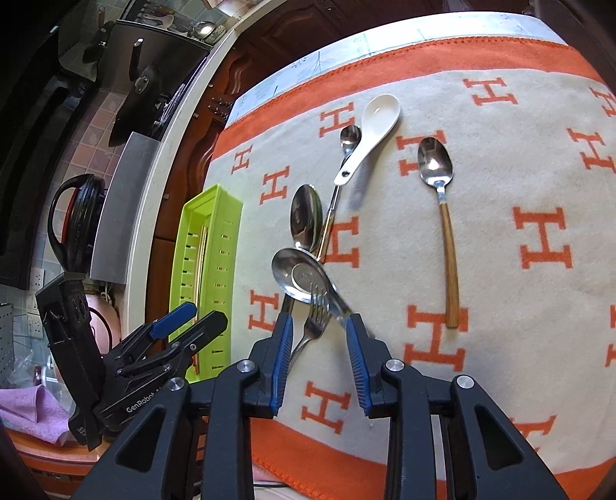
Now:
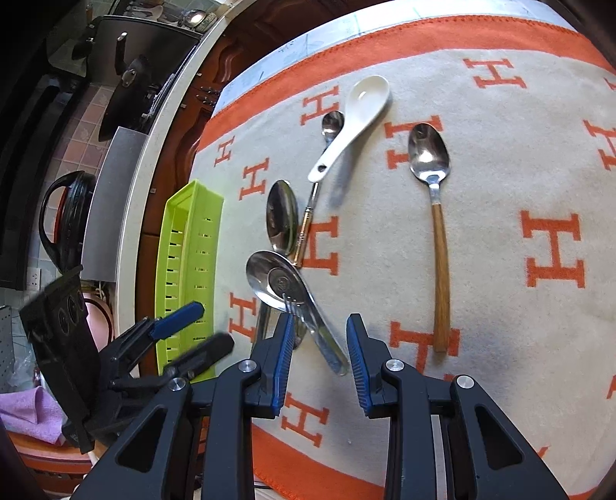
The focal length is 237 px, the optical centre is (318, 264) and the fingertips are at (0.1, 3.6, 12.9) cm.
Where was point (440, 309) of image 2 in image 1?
[450, 291]
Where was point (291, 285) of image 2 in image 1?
[315, 278]
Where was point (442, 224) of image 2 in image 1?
[449, 220]
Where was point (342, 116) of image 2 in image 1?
[359, 130]
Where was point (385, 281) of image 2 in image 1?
[402, 270]
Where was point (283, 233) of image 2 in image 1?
[307, 232]
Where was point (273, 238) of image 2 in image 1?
[296, 237]
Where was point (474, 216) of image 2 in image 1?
[475, 213]
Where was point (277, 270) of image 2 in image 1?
[301, 265]
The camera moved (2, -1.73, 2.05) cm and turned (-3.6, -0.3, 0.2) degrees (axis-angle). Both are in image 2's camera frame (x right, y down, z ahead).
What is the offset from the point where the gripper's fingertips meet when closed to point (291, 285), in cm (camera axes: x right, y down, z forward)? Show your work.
Same point in image 1: (315, 278)
Lens distortion: small
With the camera's turn undone = (315, 278) rotated by (3.6, 0.3, -0.2) degrees = (316, 263)
Disparity in x = 316 - 291 = 25 px
Pixels from centre = 316 - 318 = -2 px
Depth = (focal length * move right - pixels from centre * move ahead) / disparity = (237 * 2 - (-2) * 2.05) / 25 = (474 - (-4.1)) / 25 = 478.1 / 25 = 19.1 cm
Right of the camera = (x - centre x) * depth / focal length = (291 - 318) * 19.1 / 237 = -2.2 cm
Down from the camera = (y - centre y) * depth / focal length = (285 - 264) * 19.1 / 237 = 1.7 cm
Offset = (right, down, depth) - fingertips = (-2.2, 1.7, 19.1) - (0.1, 3.6, 12.9) = (-2.3, -1.9, 6.2) cm
If I closed now, would that point be between the fingertips? no
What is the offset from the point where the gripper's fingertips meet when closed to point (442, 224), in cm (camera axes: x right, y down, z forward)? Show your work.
Same point in image 1: (449, 220)
Lens distortion: too large to triangulate
Depth ≈ 12.1 cm
Right of the camera ≈ 7.1 cm
Down from the camera ≈ -2.3 cm
Offset = (right, down, depth) - fingertips = (7.1, -2.3, 12.1) - (0.1, 3.6, 12.9) = (7.0, -5.9, -0.8) cm
If I closed now, would that point be between the fingertips? no
